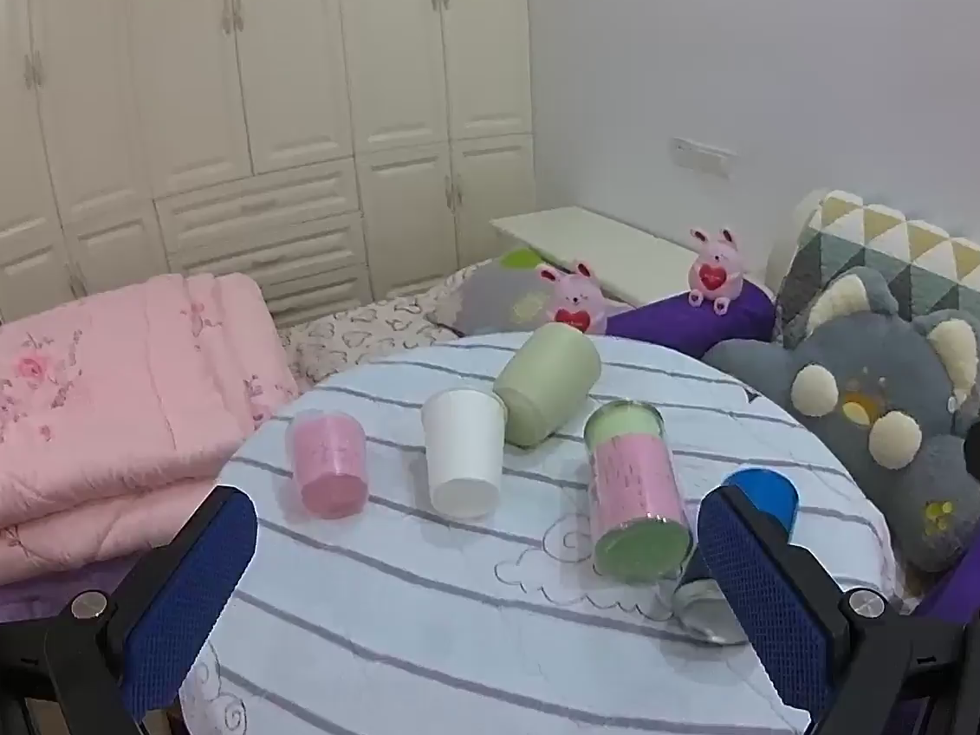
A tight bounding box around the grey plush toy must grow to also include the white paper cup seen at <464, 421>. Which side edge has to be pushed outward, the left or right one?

left

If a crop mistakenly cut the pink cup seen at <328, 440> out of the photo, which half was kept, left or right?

right

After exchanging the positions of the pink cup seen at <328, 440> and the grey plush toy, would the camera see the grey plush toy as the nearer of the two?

yes

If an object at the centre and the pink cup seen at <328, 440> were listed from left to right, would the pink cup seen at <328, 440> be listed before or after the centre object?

before

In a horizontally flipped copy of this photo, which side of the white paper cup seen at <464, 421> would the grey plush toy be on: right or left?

left

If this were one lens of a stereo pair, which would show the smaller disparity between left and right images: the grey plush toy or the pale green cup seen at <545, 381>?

the grey plush toy

